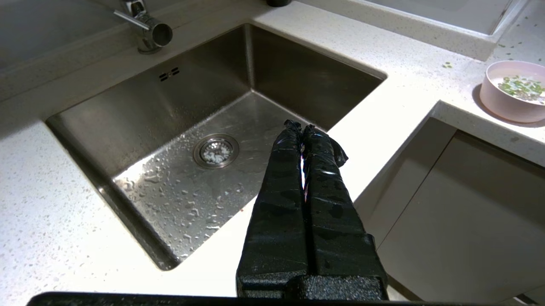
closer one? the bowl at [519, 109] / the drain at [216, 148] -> The bowl.
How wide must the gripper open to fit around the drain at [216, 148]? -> 0.114 m.
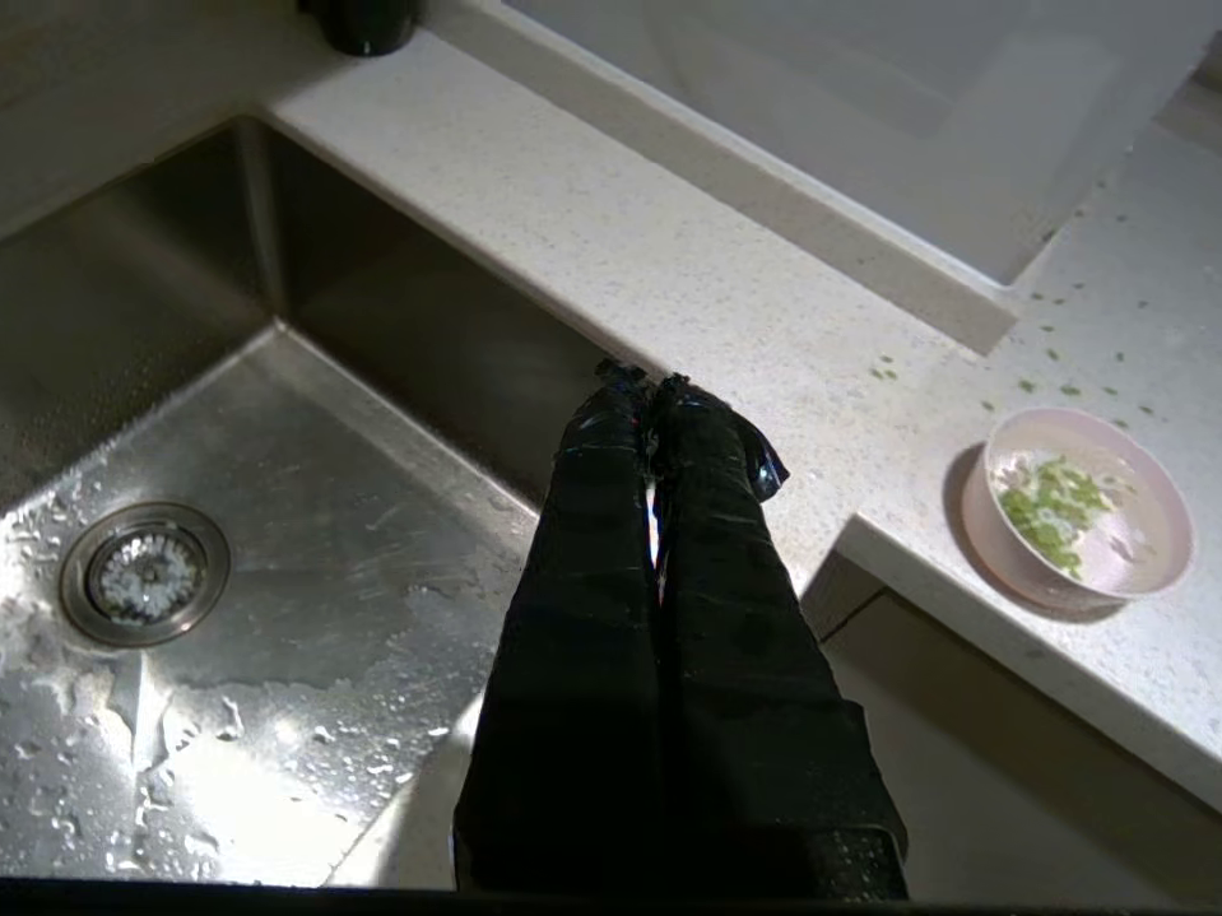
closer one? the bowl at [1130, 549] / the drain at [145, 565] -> The bowl.
